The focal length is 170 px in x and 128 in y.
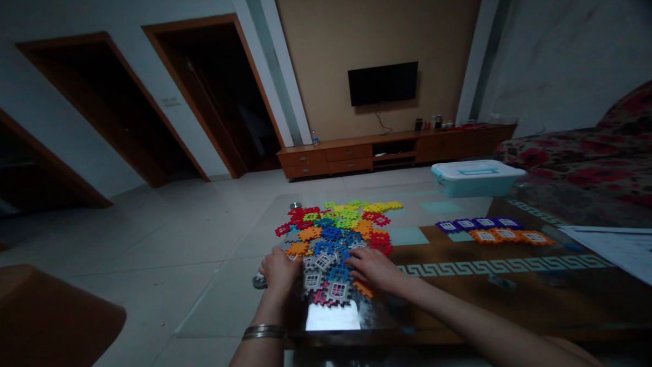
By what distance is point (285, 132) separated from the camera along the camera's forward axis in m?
2.09

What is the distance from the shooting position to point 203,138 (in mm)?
2292

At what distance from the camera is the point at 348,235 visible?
0.51m

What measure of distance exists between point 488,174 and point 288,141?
201.0cm

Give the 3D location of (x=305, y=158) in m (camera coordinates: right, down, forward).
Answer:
(-0.225, -0.370, 1.882)

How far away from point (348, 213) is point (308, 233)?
0.17m

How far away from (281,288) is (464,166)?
0.81m

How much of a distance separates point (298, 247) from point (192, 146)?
2.76 m

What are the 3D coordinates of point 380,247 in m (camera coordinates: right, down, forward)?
(0.149, 0.230, 0.461)

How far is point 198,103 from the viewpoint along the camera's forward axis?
2.00 meters

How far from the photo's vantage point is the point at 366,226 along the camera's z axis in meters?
0.53

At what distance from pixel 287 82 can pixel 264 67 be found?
243 mm

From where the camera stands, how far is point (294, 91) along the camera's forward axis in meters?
1.81

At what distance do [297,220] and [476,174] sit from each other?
0.69 metres

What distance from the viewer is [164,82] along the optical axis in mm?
1892

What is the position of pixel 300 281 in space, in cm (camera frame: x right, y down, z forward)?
(-5.6, 28.6, 38.5)

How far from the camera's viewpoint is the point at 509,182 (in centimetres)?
59.1

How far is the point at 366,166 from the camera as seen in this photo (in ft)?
6.47
